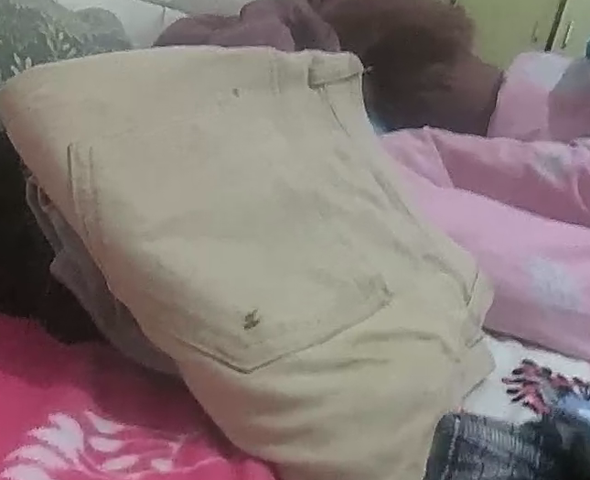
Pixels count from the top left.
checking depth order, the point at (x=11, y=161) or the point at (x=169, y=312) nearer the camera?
point at (x=169, y=312)
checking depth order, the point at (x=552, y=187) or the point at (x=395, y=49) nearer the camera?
point at (x=552, y=187)
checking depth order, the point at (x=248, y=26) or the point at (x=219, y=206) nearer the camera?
point at (x=219, y=206)
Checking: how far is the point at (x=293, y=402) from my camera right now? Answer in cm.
26.0
